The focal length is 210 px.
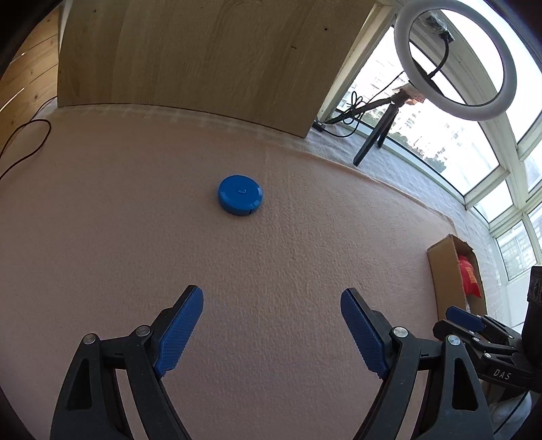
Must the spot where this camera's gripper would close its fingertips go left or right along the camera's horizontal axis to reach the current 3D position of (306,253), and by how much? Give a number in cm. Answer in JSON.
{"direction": "right", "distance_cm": 3.8}

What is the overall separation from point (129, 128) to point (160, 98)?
0.083m

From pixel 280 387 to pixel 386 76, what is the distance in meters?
0.602

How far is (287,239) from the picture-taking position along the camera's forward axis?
230mm

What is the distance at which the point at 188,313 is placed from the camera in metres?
0.090

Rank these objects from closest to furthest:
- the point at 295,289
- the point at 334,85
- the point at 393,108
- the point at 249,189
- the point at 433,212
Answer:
the point at 295,289
the point at 249,189
the point at 393,108
the point at 334,85
the point at 433,212

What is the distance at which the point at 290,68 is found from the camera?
0.253 metres

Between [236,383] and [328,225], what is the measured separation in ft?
0.693

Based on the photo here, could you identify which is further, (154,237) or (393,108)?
(393,108)

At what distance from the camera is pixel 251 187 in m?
0.232

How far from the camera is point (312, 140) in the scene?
0.364m

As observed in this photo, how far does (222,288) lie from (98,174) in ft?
0.675

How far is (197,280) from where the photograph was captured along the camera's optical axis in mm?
175

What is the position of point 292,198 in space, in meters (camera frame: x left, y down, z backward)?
(-0.026, -0.042, -0.265)

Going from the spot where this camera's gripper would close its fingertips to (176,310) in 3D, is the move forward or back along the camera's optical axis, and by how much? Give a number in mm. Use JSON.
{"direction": "back", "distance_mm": 47}

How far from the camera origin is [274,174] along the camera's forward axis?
276mm

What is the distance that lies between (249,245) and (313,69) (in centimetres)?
29.0

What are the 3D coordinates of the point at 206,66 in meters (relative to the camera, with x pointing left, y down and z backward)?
(0.102, -0.256, -0.237)

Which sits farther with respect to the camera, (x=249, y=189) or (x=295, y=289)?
(x=249, y=189)

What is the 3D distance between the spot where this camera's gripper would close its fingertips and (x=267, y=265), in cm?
7.6

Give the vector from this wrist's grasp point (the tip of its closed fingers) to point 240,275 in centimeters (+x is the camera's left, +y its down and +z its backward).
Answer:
(2.9, 0.7, -6.1)

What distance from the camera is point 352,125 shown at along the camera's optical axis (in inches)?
18.06

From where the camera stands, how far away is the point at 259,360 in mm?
157

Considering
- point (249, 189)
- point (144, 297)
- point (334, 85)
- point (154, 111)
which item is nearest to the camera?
point (144, 297)

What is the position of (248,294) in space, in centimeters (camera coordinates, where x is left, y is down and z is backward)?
(2.2, 5.9, -18.5)

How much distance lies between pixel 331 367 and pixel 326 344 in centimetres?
2.6

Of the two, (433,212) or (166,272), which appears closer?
(166,272)
